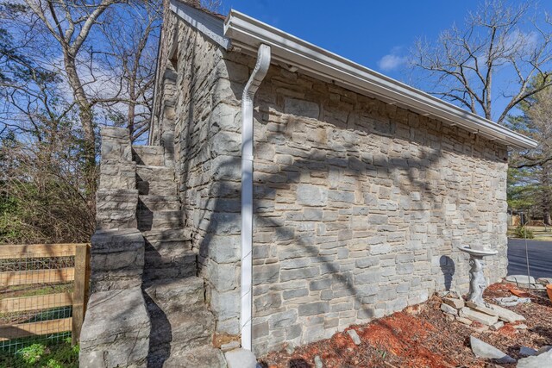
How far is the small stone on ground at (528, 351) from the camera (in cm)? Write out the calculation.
Edges: (519, 349), (536, 353)
Actual size ≈ 19.6 cm
Apparent size = sqrt((536 - 519)^2 + (353 - 349)^2) = 17 px
Focal length ≈ 250 px
Distance = focal length * actual size / apparent size = 250 * 19.6 / 17 = 288.2 cm
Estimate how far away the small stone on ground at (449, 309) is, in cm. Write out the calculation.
Edges: (440, 306), (457, 313)
Actual size ≈ 27.6 cm
Apparent size = sqrt((457 - 440)^2 + (313 - 306)^2) = 18 px
Distance = focal length * actual size / apparent size = 250 * 27.6 / 18 = 383.3 cm
